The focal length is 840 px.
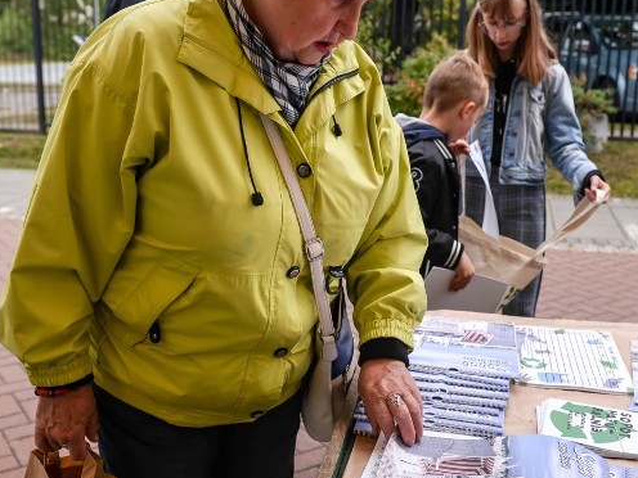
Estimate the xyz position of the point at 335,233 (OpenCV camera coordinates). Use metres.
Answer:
(0.03, -0.01, 1.57)

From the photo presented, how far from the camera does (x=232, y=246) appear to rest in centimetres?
144

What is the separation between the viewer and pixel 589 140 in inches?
367

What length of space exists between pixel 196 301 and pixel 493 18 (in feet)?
6.66

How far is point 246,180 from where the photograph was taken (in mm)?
1442

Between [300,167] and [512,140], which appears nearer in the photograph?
[300,167]

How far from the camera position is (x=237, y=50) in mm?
1463

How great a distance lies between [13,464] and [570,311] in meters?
3.26

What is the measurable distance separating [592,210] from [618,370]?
861mm

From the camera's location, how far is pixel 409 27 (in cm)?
1029

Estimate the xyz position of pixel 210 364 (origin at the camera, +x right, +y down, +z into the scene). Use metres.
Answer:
(-0.20, 0.23, 1.56)

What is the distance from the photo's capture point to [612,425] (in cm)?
164

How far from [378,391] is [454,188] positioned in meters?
1.13

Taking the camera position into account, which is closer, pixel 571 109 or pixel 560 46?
pixel 571 109

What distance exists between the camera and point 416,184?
8.37 ft

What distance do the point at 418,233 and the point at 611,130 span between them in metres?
9.39

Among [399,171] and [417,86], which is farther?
[417,86]

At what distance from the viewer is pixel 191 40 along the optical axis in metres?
1.43

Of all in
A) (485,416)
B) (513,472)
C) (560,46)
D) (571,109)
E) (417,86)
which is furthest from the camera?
(560,46)

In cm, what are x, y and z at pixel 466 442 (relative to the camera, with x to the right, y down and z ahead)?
(27, 38, 156)

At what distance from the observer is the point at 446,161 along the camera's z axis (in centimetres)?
258

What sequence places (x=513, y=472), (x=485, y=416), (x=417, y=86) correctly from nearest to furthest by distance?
1. (x=513, y=472)
2. (x=485, y=416)
3. (x=417, y=86)

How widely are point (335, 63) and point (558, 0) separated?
30.5 feet
